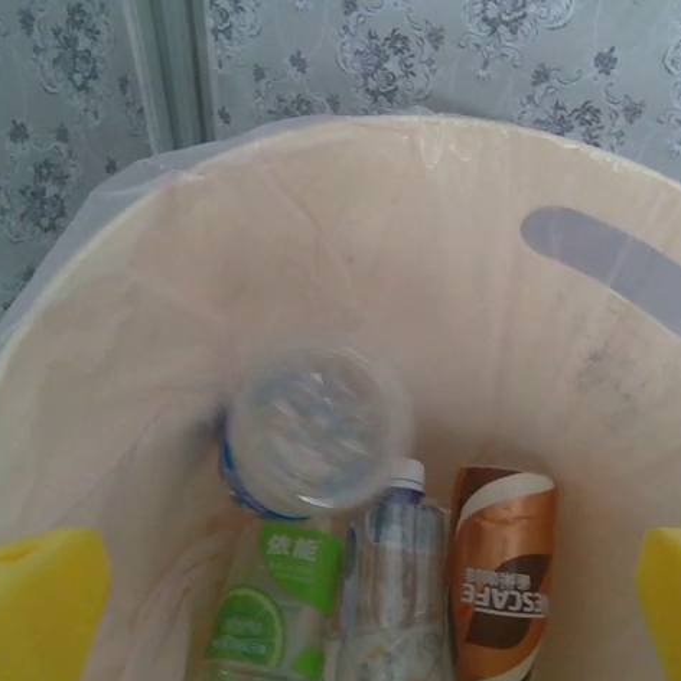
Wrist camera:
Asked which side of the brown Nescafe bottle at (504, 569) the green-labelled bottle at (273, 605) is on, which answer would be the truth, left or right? Left
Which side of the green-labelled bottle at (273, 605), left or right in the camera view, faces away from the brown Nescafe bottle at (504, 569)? Left
